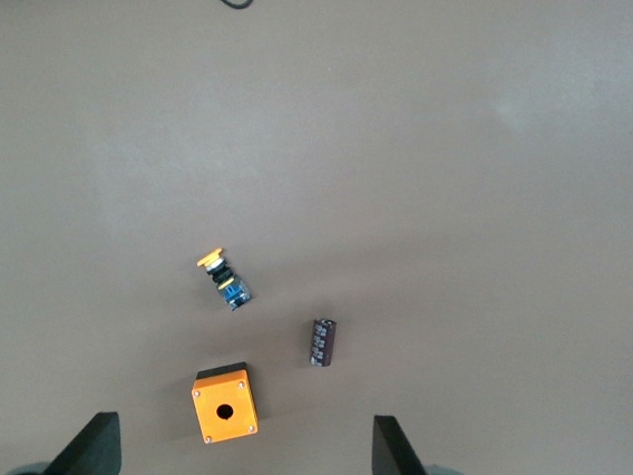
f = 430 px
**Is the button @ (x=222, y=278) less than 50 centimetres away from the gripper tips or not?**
yes

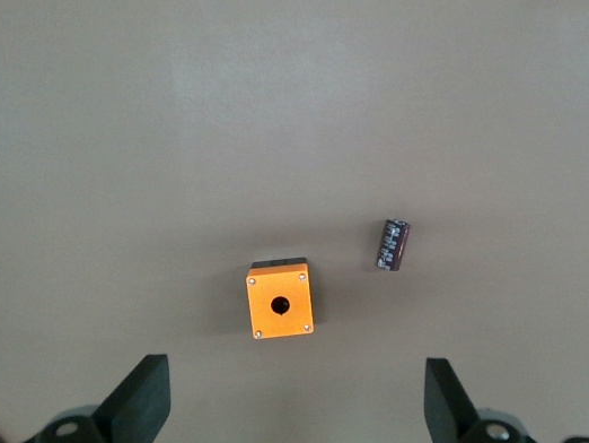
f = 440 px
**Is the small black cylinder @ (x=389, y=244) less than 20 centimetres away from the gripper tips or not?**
no

